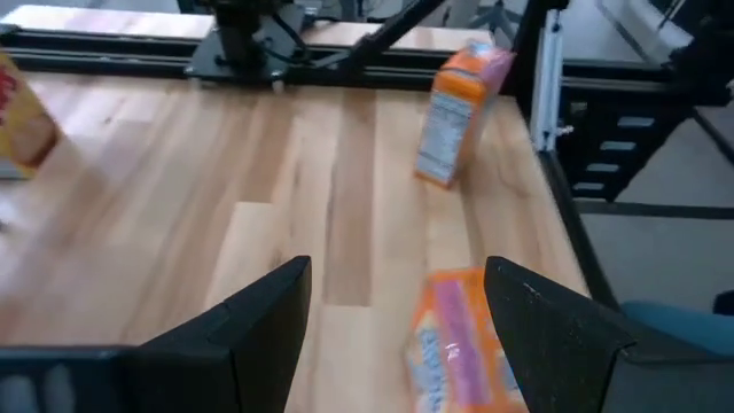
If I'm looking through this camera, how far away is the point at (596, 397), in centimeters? 6.2
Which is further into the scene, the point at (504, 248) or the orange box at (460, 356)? point at (504, 248)
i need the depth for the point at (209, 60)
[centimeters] 47.6
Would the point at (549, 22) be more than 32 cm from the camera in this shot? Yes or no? Yes
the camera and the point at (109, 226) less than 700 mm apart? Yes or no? Yes
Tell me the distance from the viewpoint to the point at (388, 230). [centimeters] 34.9
